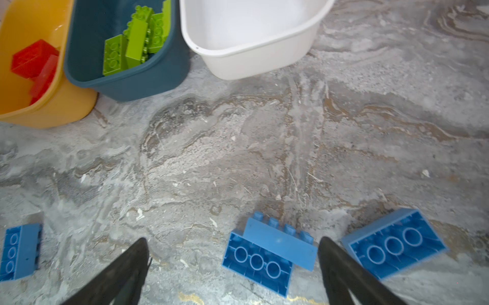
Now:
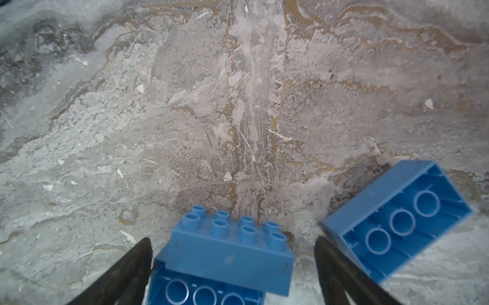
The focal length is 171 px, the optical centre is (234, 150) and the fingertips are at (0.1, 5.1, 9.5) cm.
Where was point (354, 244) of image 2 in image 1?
[360, 255]
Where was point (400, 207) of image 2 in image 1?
[393, 235]
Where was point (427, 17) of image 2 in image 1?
[424, 117]
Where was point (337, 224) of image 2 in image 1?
[349, 239]
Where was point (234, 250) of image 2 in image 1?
[282, 236]
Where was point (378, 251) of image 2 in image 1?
[376, 261]
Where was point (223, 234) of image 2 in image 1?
[276, 226]
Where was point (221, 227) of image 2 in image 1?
[275, 222]
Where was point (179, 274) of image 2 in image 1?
[243, 244]
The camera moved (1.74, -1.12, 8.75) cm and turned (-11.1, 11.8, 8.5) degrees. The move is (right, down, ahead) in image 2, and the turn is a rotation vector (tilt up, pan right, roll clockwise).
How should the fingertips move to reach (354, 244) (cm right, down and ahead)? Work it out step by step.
Match in image 1: (360, 255)
Lens distortion: small
Without the rotation = (360, 255) rotated by (11.1, -11.8, -8.5) degrees = (314, 192)
Disparity in y = 192 − 244 = -52 px
Pixels from centre = 192 − 150 = 42 px
Depth = (focal length × move down − pixels from centre × move ahead) ÷ disparity = (171 × (-1.12) − 42 × 8.75) ÷ (-52) = (-191.52 − 367.5) ÷ (-52) = -559.02 ÷ (-52) = 10.8 cm
Right of the camera ≈ 7.6 cm
Down from the camera ≈ 5.6 cm
Offset = (right, down, depth) − fingertips = (7.6, 5.6, 10.8) − (0.1, 5.1, 9.5) = (7.5, 0.5, 1.3) cm
If I closed now, would that point be between the fingertips? no
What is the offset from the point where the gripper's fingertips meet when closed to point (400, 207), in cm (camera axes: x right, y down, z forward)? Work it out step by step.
Match in image 1: (393, 235)
Lens distortion: small
Without the rotation = (393, 235) rotated by (11.1, -11.8, -8.5) degrees = (337, 171)
Disparity in x = 337 − 400 = -63 px
Pixels from centre = 337 − 234 = 103 px
Depth = (focal length × move right − pixels from centre × move ahead) ÷ disparity = (171 × 1.74 − 103 × 8.75) ÷ (-63) = (297.54 − 901.25) ÷ (-63) = -603.71 ÷ (-63) = 9.6 cm
Right of the camera ≈ 9.3 cm
Down from the camera ≈ 3.0 cm
Offset = (right, down, depth) − fingertips = (9.3, 3.0, 9.6) − (0.1, 5.1, 9.5) = (9.2, -2.1, 0.1) cm
If I closed now, would that point be between the fingertips? no
